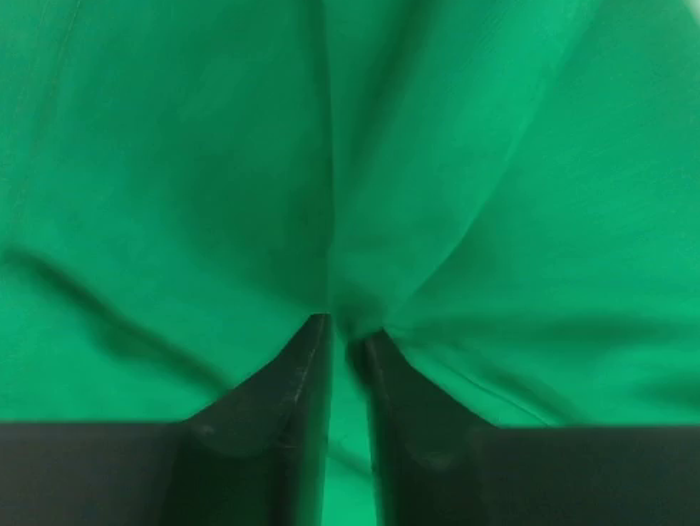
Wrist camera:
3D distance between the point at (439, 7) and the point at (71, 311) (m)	0.133
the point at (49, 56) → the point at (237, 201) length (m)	0.054
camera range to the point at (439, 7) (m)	0.110
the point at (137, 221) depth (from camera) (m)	0.150
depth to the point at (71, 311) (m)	0.166
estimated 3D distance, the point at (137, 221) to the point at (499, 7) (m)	0.103
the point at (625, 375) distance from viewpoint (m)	0.157
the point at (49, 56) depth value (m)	0.126
